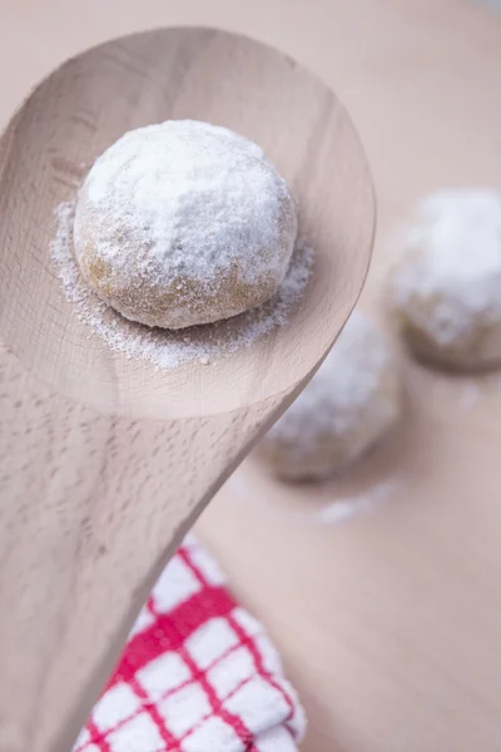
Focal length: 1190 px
[request] 6 cm wide hole, the powdered sugar cookie located at (184, 226) pass or not
(A) Yes (B) No
[reply] (A)
[request] In this picture, how far from the camera is the powdered sugar cookie located at (184, 226)?
(A) 18.6 cm (B) 8.7 cm (C) 6.0 cm (D) 12.7 cm
[reply] (A)
